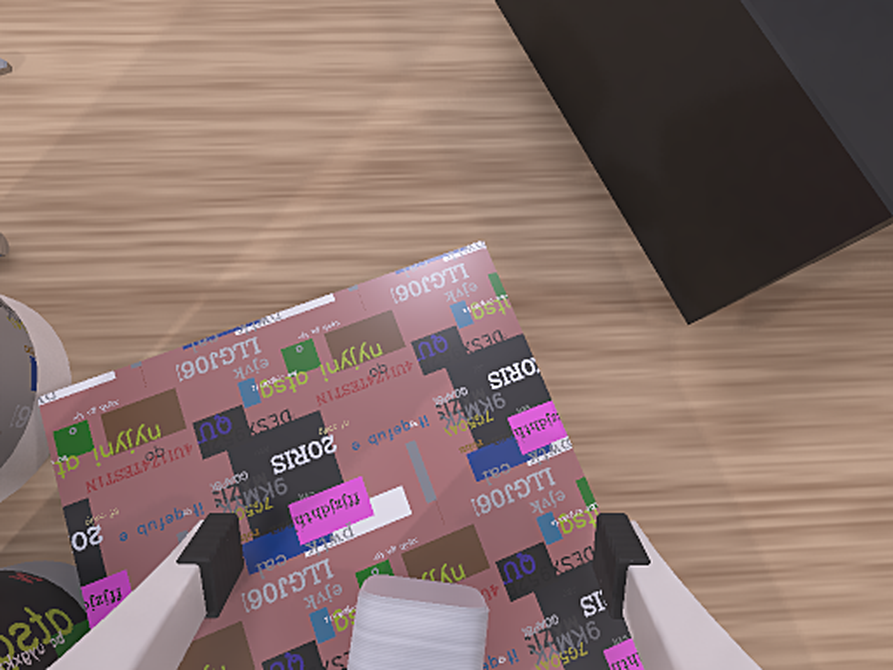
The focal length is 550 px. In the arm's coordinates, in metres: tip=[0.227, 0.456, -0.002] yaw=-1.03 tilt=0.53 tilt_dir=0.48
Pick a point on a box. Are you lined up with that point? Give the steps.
Box: pixel (726, 128)
Going straight down, the gripper lands at: (418, 529)
Gap right in the picture ≈ 0.069 m
Gap up in the picture ≈ 0.090 m
Picture right, in the arm's axes = (cos(yaw), sin(yaw)) = (cos(-1.03), sin(-1.03)) = (0.515, -0.857)
Picture up, in the arm's axes = (-sin(yaw), cos(yaw)) = (0.857, 0.515)
Move = gap right × picture right + gap up × picture up = 0.069 × (0.515, -0.857) + 0.090 × (0.857, 0.515) = (0.113, -0.013) m
New position = tip + move = (0.227, 0.456) + (0.113, -0.013) = (0.340, 0.443) m
Distance to move = √(0.113² + (-0.013)²) = 0.114 m
Lined up (within 0.02 m)? 0.114 ≥ 0.02, so no
